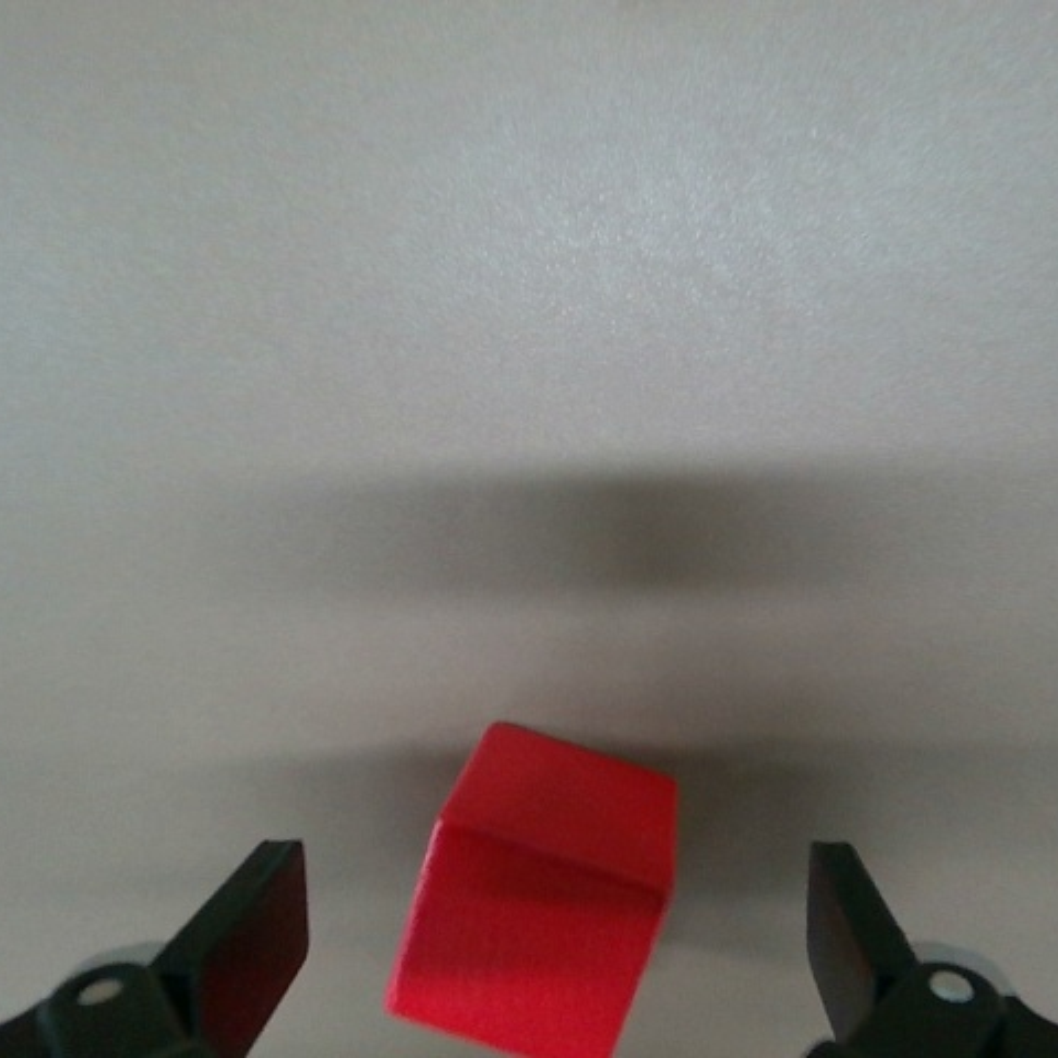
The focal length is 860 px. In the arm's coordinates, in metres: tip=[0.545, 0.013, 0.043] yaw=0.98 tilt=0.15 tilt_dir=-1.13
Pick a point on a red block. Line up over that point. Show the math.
Red block: pixel (541, 911)
Going straight down, the gripper lands at: (565, 837)
Error right in the image ≈ -0.004 m
Error up in the image ≈ -0.011 m
Image right, in the arm's axes = (cos(yaw), sin(yaw)) = (cos(0.98), sin(0.98)) = (0.557, 0.830)
Image up, in the arm's axes = (-sin(yaw), cos(yaw)) = (-0.830, 0.557)
Move = error right × image right + error up × image up = -0.004 × (0.557, 0.830) + (-0.011) × (-0.830, 0.557) = (0.007, -0.009) m
New position = tip + move = (0.545, 0.013) + (0.007, -0.009) = (0.552, 0.004) m
Length of the move = √(0.007² + (-0.009)²) = 0.011 m
Already lined up (within 0.02 m)? 0.011 < 0.02, so yes
